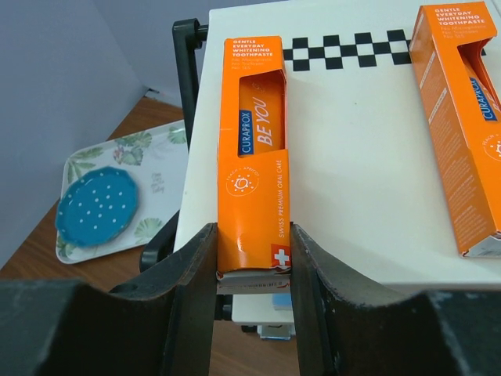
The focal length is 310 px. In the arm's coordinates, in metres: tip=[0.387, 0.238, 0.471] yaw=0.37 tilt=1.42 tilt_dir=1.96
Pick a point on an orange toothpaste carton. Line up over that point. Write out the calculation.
Orange toothpaste carton: at (253, 157)
Spot straight below the gripper: (253, 229)
Offset right in the picture ≈ 0.002 m
Offset up in the picture ≈ 0.035 m
Picture right, in the arm's axes = (cos(yaw), sin(yaw)) = (cos(0.37), sin(0.37)) = (0.932, 0.362)
Picture up, in the arm's axes = (-sin(yaw), cos(yaw)) = (-0.362, 0.932)
Move = offset right × picture right + offset up × picture up = 0.002 × (0.932, 0.362) + 0.035 × (-0.362, 0.932) = (-0.011, 0.033) m
Goal = tip + move = (0.387, 0.238) + (-0.011, 0.033) = (0.376, 0.271) m
Length of the move = √((-0.011)² + 0.033²) = 0.035 m
Lined up to begin with (within 0.02 m)? 0.035 ≥ 0.02, so no
